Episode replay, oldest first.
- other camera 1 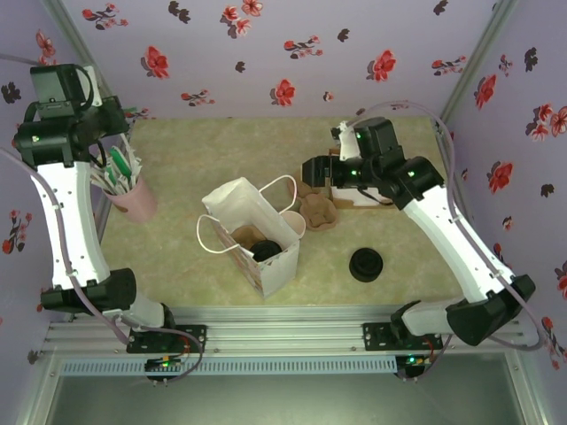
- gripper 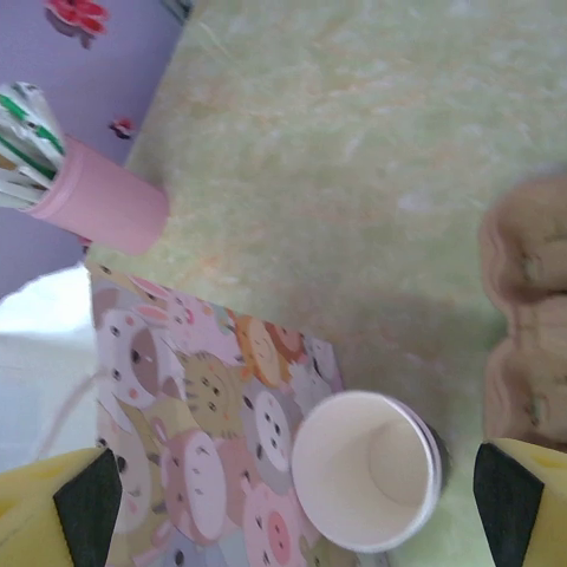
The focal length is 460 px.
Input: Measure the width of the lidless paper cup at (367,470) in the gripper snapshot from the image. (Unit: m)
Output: 0.089 metres.
